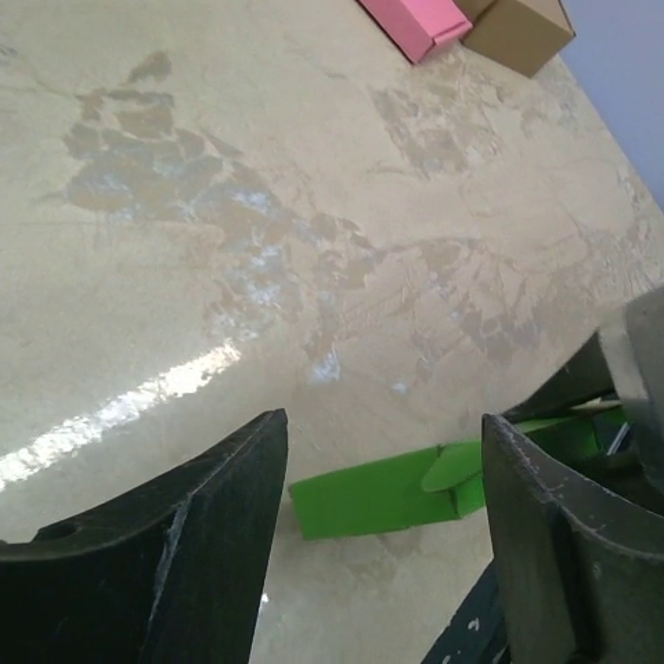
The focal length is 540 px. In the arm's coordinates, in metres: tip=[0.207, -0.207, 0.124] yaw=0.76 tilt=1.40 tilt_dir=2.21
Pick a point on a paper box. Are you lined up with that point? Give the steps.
Paper box: at (370, 502)
Spot straight below the gripper: (239, 504)
Gap right in the image ≈ 0.025 m
Gap up in the image ≈ -0.009 m
Image right, in the arm's axes = (cos(yaw), sin(yaw)) = (cos(0.76), sin(0.76)) = (0.725, 0.689)
Image up, in the arm's axes = (-sin(yaw), cos(yaw)) = (-0.689, 0.725)
Move = gap right × image right + gap up × image up = 0.025 × (0.725, 0.689) + (-0.009) × (-0.689, 0.725) = (0.024, 0.011) m
New position = tip + move = (0.207, -0.207) + (0.024, 0.011) = (0.231, -0.196) m
Distance to move = √(0.024² + 0.011²) = 0.026 m
Lined up (within 0.02 m)? 0.026 ≥ 0.02, so no
